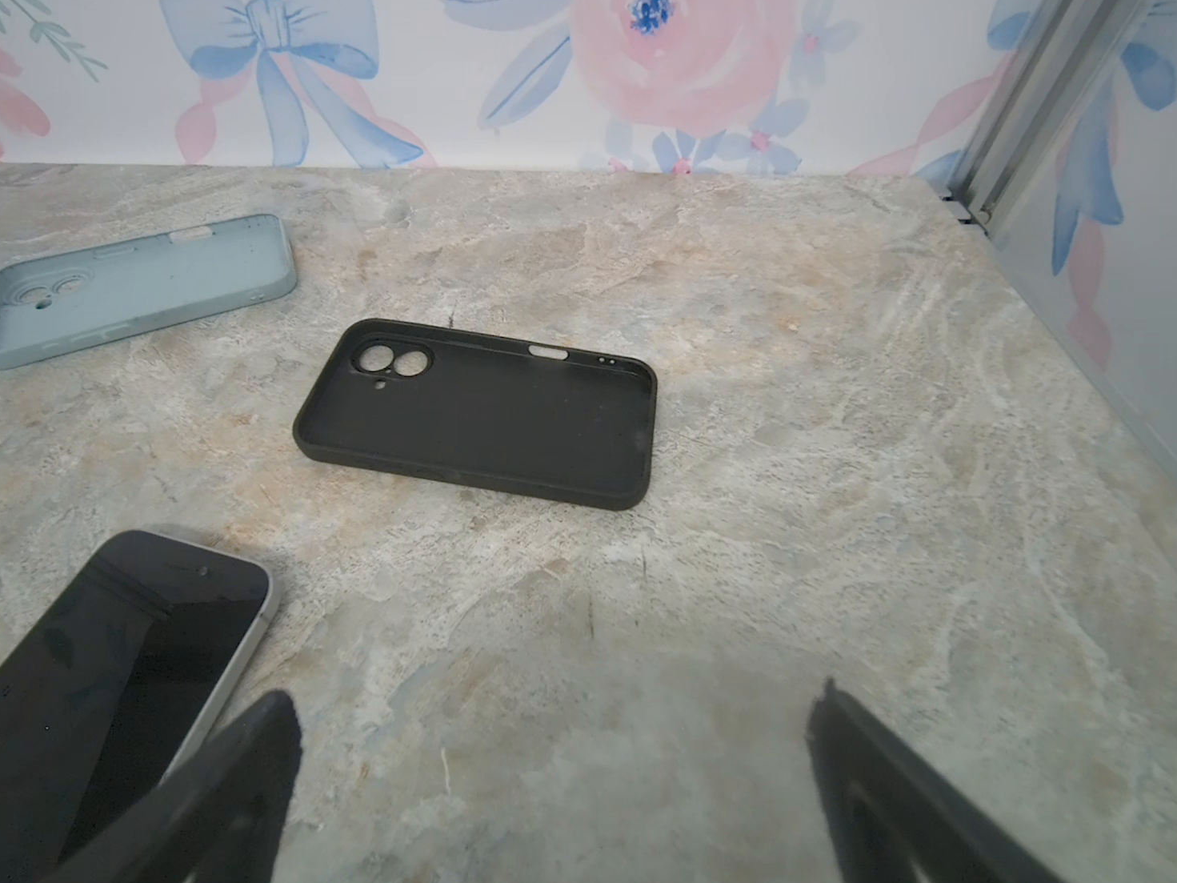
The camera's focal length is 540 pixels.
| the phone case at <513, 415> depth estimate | 23.6 centimetres. |
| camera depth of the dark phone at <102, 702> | 16.1 centimetres. |
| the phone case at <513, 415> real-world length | 15.5 centimetres. |
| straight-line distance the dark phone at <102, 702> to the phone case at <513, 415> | 16.0 centimetres. |
